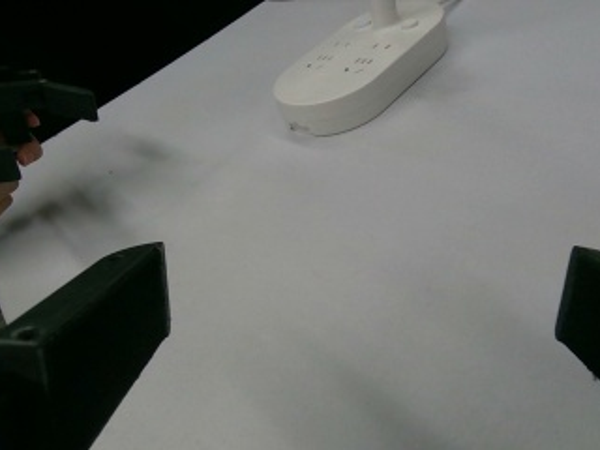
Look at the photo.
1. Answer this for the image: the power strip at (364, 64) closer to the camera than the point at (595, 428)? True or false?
false
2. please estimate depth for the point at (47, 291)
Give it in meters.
0.307 meters.
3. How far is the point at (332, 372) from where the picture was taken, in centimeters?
The camera is 18.5 centimeters from the point at (332, 372).
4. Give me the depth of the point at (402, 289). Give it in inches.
The camera is 7.9 inches from the point at (402, 289).
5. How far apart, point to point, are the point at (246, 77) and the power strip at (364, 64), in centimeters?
Just about 18.5 centimeters.
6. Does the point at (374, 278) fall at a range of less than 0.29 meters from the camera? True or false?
true
